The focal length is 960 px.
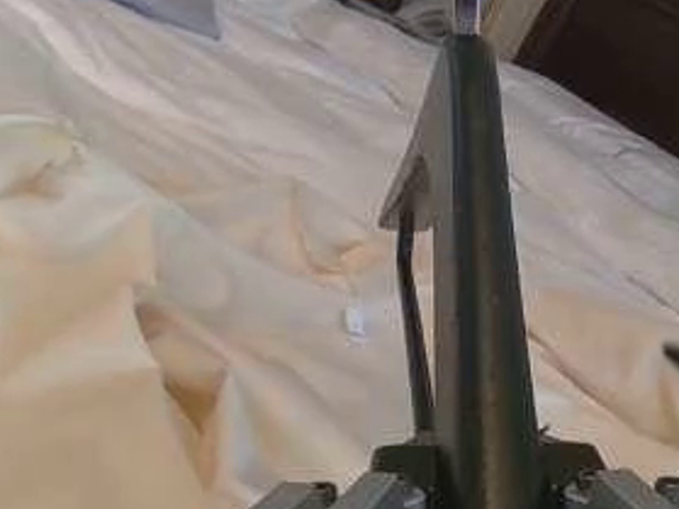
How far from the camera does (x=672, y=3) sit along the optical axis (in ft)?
7.510

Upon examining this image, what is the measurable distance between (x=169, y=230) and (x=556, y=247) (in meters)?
0.640

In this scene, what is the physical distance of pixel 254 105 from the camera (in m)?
0.913

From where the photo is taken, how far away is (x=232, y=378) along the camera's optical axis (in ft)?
1.234

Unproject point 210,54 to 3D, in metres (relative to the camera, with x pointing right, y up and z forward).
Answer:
(-0.131, 0.208, 1.018)

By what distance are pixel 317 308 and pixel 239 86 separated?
0.472 meters

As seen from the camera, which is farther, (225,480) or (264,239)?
(264,239)

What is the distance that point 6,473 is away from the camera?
296 millimetres

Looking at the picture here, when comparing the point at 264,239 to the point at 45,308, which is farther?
the point at 264,239

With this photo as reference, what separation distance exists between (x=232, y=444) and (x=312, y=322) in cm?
18.5

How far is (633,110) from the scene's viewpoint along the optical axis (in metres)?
2.335

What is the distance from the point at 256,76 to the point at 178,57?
0.130 metres

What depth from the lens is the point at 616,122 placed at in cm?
226.4

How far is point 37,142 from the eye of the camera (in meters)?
0.402

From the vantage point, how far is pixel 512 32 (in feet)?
8.842

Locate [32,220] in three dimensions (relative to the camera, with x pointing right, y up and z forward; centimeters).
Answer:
(-12.1, 1.4, 39.8)

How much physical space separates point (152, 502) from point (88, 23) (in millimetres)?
678

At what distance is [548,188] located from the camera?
1224mm

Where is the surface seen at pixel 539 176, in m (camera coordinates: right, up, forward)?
(0.264, 0.102, 1.243)

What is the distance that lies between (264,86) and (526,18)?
181.5cm
